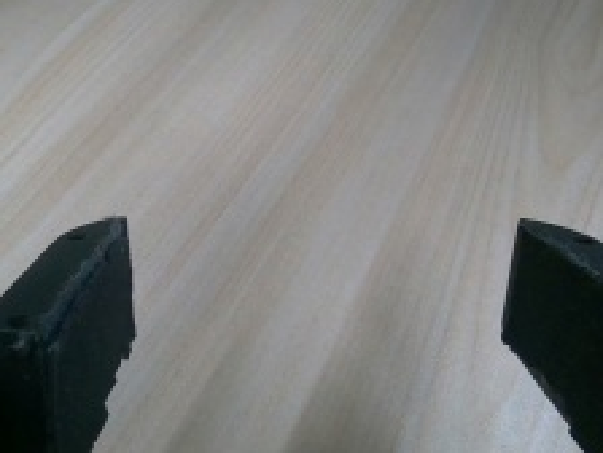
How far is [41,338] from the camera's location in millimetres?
66

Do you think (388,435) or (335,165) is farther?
(335,165)

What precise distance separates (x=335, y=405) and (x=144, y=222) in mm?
66

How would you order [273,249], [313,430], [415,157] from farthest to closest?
1. [415,157]
2. [273,249]
3. [313,430]

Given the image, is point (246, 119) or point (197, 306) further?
point (246, 119)

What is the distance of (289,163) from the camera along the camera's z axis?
167 millimetres

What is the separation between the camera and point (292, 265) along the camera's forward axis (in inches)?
5.84

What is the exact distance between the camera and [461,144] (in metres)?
0.18

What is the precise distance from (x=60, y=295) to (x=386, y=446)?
0.08 metres

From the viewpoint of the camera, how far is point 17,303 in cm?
7.1

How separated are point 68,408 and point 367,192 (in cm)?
11.0

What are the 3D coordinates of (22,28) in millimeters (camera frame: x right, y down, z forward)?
(-92, -65, 185)

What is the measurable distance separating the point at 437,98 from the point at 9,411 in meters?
0.16

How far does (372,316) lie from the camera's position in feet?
0.47

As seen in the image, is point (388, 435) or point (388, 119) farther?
point (388, 119)

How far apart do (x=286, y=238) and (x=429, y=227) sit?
0.04 meters

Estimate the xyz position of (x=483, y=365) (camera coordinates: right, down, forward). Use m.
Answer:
(0.043, 0.033, 0.140)

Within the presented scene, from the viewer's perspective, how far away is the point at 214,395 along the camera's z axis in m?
0.13

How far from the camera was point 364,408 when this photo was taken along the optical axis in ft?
0.43

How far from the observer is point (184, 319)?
13.7 cm

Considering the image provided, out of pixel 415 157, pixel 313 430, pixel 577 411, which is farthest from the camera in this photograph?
pixel 415 157

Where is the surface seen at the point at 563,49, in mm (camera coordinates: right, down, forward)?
(93, -63, 211)

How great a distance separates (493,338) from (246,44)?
11.9cm
